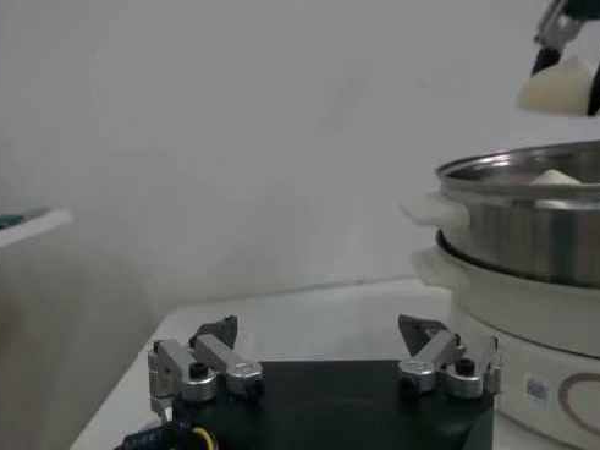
So which is further, point (560, 258) or point (424, 53)? Answer: point (424, 53)
Find the depth of point (21, 190). Answer in cm. Answer: 70.5
does point (135, 78) exceed 40 centimetres in distance from the camera Answer: yes
Q: distance between point (21, 190) and point (560, 258)? Answer in cm. Answer: 80.5
